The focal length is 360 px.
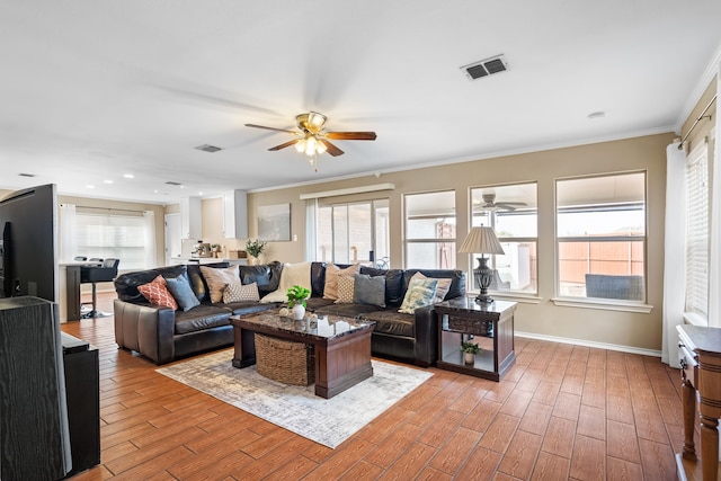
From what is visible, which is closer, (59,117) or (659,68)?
(659,68)

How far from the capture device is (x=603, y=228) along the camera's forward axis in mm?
4383

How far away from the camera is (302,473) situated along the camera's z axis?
6.31 feet

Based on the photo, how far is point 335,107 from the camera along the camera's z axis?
3.30 m

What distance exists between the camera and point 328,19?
203 cm

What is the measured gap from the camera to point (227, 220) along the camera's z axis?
848 centimetres

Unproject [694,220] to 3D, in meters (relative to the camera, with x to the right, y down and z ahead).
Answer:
(3.17, -0.19, 3.39)

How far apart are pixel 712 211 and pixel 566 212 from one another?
203cm

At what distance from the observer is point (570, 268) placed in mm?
4582

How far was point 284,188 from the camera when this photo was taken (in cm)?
773

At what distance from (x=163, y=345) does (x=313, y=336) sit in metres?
1.78

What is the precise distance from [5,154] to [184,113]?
345 centimetres

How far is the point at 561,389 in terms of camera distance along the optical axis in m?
3.05

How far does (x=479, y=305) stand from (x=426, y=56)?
2.31m

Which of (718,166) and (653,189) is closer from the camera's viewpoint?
(718,166)

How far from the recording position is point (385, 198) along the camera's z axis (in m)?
6.25

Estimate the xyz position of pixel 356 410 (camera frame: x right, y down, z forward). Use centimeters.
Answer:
(-3, 125, 263)

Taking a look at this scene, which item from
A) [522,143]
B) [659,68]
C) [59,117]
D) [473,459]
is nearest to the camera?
[473,459]

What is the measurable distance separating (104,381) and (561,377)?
13.7 ft

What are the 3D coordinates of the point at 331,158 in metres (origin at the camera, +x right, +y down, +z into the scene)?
(-0.43, -1.22, 5.30)

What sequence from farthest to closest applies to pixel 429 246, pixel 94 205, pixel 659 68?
pixel 94 205
pixel 429 246
pixel 659 68

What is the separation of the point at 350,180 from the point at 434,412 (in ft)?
15.5

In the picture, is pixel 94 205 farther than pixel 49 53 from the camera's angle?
Yes
